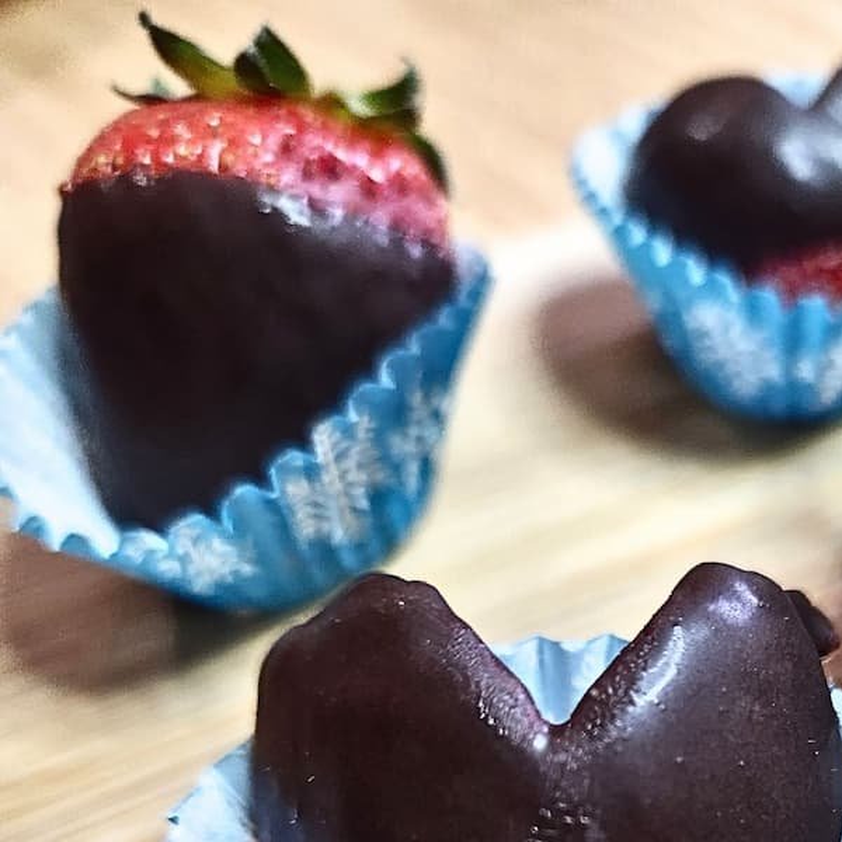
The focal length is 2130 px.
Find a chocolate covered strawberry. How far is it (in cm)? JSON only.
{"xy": [239, 267], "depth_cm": 18.8}
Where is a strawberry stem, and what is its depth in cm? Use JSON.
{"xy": [288, 84], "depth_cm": 19.3}
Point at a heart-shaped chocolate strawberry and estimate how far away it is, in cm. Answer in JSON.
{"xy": [792, 167], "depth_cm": 21.0}
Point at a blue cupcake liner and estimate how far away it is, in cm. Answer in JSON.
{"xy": [807, 329], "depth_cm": 21.0}
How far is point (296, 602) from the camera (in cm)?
20.4
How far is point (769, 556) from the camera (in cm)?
20.4
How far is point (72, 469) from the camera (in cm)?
20.1
